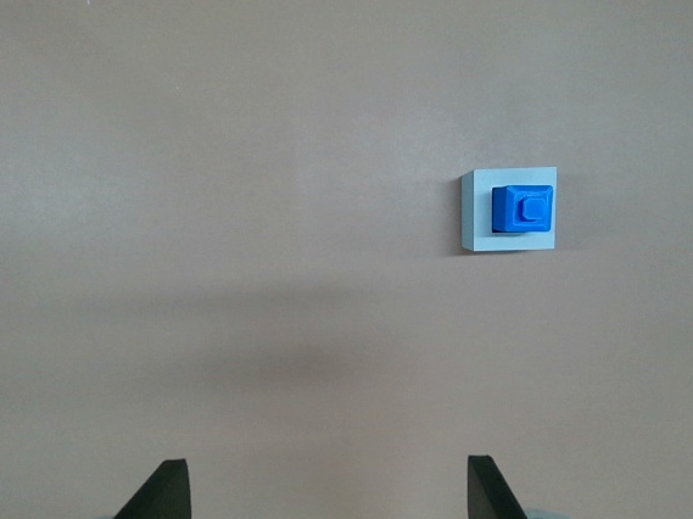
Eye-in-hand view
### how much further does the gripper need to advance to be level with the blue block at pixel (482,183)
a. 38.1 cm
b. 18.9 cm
a. 38.1 cm

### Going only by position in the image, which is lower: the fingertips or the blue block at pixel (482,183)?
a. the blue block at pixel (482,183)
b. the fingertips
b. the fingertips

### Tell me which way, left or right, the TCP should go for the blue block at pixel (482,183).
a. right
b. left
a. right

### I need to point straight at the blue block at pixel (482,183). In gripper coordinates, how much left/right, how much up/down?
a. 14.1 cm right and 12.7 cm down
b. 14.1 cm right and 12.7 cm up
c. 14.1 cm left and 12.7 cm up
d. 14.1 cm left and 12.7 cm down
b. 14.1 cm right and 12.7 cm up

